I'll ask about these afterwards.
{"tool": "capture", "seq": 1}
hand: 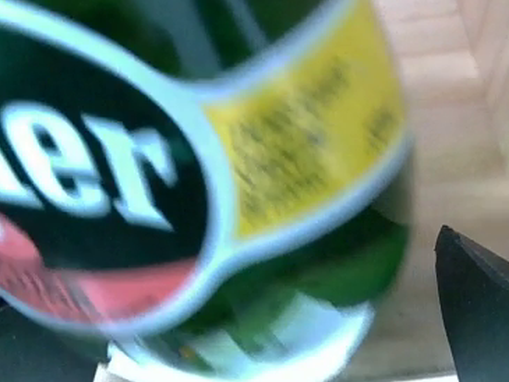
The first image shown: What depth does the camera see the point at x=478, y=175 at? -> Roughly 16.2 centimeters
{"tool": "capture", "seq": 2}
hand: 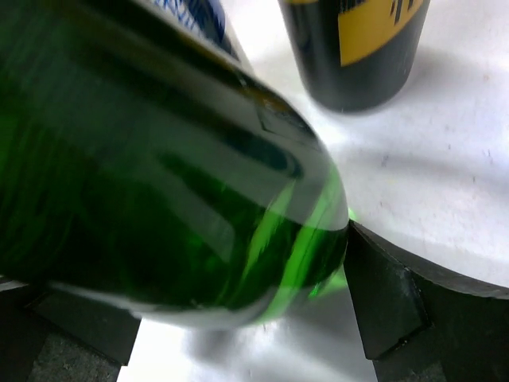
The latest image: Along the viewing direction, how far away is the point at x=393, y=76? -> Roughly 13.9 centimeters
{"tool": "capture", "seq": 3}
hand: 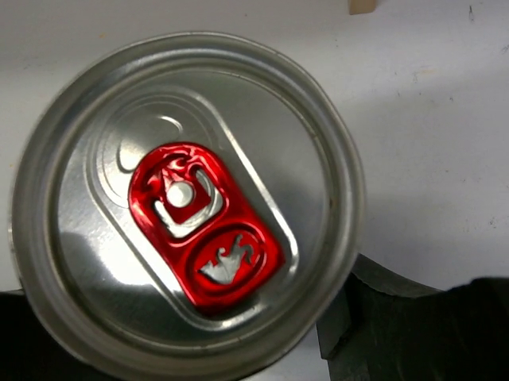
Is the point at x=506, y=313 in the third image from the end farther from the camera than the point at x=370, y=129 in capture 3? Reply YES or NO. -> NO
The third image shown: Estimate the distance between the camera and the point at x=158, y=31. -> Roughly 21.1 centimeters
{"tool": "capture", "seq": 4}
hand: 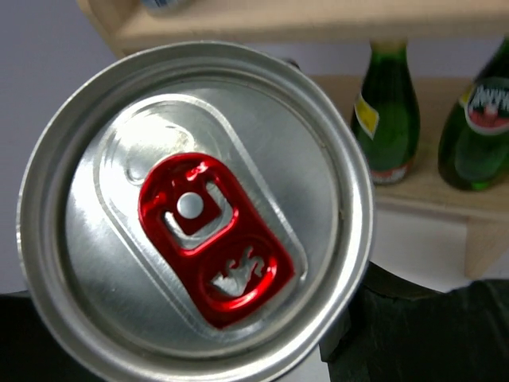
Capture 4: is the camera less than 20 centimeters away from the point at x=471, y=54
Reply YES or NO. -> NO
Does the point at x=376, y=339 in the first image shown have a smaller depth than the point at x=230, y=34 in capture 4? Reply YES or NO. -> YES
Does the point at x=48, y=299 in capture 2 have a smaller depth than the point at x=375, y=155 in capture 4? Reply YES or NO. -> YES
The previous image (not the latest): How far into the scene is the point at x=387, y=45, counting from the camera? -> Roughly 18.6 centimeters
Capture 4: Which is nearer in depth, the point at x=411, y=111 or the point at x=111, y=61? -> The point at x=411, y=111
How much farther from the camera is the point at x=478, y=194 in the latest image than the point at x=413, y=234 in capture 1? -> 16.9 centimeters
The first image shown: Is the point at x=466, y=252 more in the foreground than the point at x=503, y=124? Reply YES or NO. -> YES
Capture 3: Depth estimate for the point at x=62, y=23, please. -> Roughly 22.5 centimeters
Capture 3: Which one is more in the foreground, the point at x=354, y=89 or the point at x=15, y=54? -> The point at x=354, y=89
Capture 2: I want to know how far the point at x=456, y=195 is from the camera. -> Roughly 14.3 centimeters
